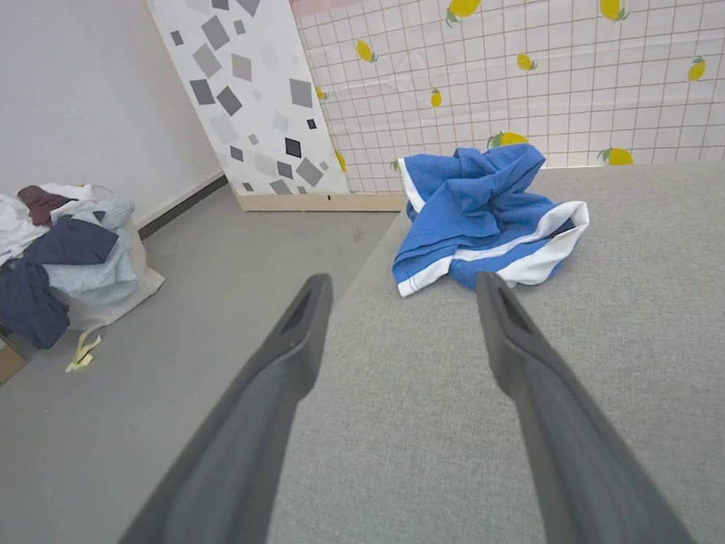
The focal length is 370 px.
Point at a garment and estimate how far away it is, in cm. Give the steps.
Position in the image: (490, 227)
Edge pixels: (413, 223), (586, 208)
Apparent size = sqrt((586 - 413)**2 + (223 - 208)**2) = 174 px
Real size ~ 16.3 cm
Distance = focal length * real size / apparent size = 370 * 16.3 / 174 = 34.7 cm
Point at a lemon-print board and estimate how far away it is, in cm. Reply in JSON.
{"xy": [621, 81], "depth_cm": 82.4}
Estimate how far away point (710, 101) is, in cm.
78.1
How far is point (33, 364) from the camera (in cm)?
109.4
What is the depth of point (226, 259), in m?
1.318
